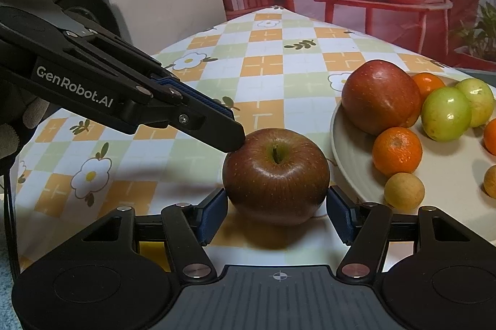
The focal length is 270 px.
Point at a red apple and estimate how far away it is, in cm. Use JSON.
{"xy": [276, 179], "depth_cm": 12.6}
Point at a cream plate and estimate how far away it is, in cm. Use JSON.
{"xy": [450, 170], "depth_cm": 18.5}
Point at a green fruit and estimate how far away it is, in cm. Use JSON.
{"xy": [447, 111], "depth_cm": 18.6}
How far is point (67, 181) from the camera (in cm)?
22.6
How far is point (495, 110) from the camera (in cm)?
20.5
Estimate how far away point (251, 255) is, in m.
0.163
